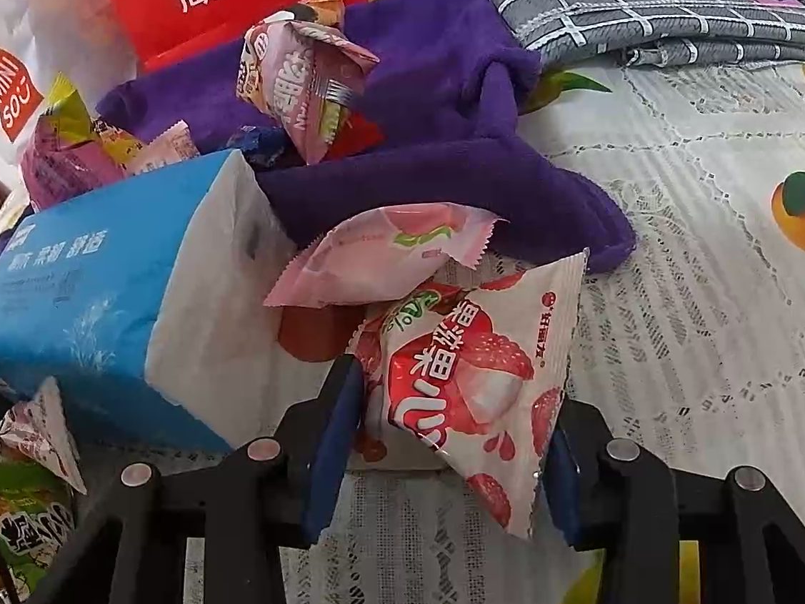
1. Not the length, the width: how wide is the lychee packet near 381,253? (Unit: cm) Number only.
2.7
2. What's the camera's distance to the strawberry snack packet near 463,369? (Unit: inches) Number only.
3.8
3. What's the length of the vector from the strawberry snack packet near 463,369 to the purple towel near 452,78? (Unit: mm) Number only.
181
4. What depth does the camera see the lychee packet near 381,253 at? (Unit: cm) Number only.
12.4
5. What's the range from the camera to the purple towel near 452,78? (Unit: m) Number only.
0.230
